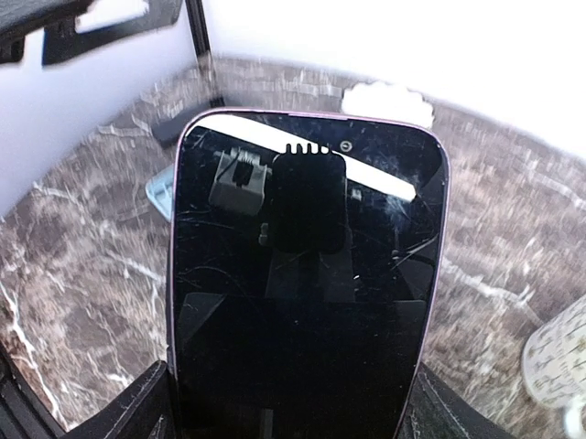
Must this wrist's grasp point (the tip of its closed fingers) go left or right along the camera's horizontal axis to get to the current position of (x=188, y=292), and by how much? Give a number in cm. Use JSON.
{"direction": "left", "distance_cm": 2.5}

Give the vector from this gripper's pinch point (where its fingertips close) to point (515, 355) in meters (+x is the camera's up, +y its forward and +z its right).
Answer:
(-0.078, 0.133, 0.221)

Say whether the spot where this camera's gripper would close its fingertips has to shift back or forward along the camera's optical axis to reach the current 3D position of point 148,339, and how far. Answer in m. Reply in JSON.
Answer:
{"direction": "forward", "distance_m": 0.168}

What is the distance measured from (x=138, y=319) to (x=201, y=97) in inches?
16.52

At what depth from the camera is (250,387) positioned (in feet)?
0.253

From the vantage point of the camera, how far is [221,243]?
2.99 inches

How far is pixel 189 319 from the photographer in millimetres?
77

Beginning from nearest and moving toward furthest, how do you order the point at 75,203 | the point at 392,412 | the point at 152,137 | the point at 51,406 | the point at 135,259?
the point at 392,412 → the point at 51,406 → the point at 135,259 → the point at 75,203 → the point at 152,137

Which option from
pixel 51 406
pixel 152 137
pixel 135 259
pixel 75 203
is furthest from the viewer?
pixel 152 137

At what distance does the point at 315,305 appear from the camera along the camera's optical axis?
7.5 cm

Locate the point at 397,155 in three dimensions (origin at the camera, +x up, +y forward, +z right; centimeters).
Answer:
(1.5, 7.0, 2.7)

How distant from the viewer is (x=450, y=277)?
11.32 inches

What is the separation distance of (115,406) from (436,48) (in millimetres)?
634

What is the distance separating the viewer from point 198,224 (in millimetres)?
76

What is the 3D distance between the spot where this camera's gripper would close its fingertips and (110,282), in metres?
0.282

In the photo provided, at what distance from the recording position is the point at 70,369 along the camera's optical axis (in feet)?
0.777

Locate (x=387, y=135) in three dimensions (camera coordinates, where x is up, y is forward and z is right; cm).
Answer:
(2.0, 7.0, 2.4)

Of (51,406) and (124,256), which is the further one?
(124,256)

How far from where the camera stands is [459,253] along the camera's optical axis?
0.996 feet

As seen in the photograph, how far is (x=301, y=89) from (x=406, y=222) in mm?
522

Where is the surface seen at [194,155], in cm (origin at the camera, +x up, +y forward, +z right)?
(1.6, 7.4, -2.2)

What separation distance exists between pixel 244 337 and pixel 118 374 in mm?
243

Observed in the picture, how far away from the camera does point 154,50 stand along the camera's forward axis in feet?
1.982

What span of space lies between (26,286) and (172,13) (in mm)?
375

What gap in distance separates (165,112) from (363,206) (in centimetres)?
53.5

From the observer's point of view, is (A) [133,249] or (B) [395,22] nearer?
(A) [133,249]

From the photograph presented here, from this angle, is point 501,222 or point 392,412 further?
point 501,222
